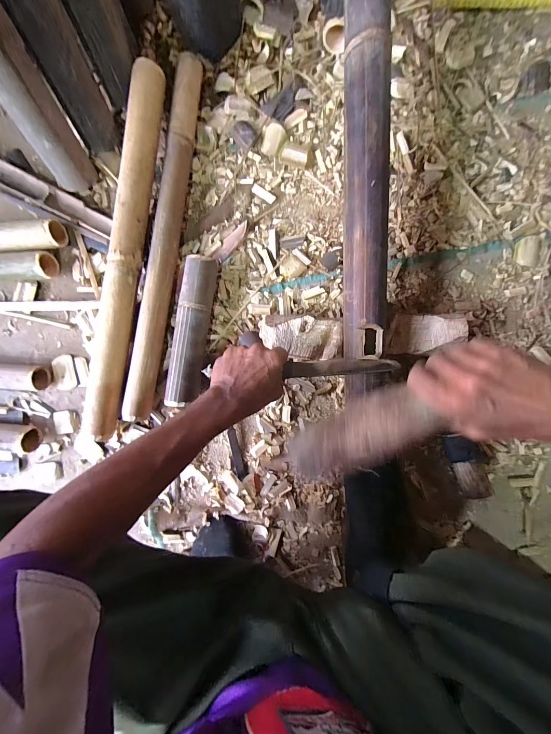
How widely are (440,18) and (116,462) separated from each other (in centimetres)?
86.1

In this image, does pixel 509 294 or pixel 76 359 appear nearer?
pixel 509 294

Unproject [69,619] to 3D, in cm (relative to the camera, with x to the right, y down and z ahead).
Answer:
(-15.0, 18.5, 21.6)

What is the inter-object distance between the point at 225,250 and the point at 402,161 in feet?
1.163

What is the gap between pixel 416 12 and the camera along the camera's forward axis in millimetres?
519

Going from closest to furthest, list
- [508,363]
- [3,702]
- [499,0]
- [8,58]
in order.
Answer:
[3,702], [508,363], [8,58], [499,0]

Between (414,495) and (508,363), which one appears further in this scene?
(414,495)

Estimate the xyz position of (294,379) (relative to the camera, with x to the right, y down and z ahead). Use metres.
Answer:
(0.036, 0.023, 0.551)

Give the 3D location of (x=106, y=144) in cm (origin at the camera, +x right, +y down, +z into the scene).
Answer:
(-31.0, -40.9, 54.5)

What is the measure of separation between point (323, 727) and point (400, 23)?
930 millimetres

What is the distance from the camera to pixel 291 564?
54.8cm

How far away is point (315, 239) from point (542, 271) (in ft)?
1.304

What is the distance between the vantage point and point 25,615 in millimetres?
199

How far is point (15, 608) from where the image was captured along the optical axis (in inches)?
7.85

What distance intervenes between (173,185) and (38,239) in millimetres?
268

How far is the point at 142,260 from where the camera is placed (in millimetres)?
537

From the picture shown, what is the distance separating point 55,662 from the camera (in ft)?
0.621

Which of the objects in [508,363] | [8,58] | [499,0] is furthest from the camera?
[499,0]

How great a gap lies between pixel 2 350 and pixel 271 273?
56.5cm

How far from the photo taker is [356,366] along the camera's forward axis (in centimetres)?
43.8

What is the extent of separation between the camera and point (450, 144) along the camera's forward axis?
1.706ft

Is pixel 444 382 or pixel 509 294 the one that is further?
pixel 509 294

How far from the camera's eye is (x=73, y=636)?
210 millimetres
